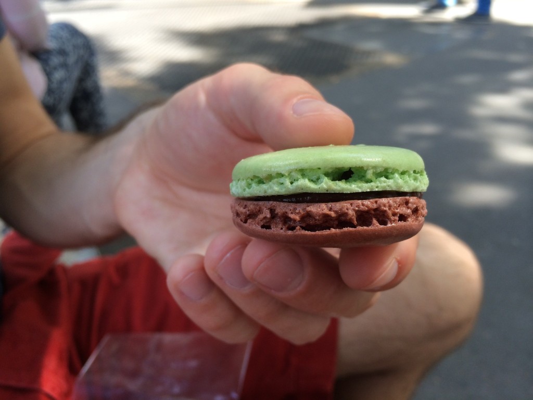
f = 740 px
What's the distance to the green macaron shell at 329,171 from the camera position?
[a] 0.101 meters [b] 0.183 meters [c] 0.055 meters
[b] 0.183 meters
